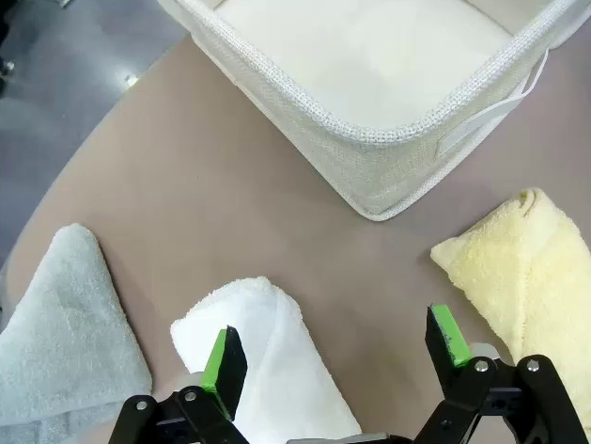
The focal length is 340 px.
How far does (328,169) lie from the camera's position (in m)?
0.213

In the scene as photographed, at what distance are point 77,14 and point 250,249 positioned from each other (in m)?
2.592

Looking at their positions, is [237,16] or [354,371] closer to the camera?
[354,371]

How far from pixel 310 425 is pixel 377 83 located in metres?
0.245

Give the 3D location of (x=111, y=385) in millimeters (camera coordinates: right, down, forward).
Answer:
(-143, 127, 217)

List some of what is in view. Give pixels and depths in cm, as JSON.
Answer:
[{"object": "yellow roll", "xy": [531, 268], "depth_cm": 14.8}]

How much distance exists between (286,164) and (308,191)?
0.029 metres

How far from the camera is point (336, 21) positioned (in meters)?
0.265

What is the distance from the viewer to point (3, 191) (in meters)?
1.664

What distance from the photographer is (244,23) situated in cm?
28.7

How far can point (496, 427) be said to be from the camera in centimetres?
19.7

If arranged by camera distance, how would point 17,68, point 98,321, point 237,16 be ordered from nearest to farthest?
point 98,321, point 237,16, point 17,68

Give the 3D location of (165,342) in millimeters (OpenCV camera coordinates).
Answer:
(-113, 105, 271)

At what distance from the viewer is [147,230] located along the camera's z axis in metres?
0.289

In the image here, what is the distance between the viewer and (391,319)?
0.756ft

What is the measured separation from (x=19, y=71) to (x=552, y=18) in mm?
3100

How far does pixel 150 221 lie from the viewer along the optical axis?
28.9cm
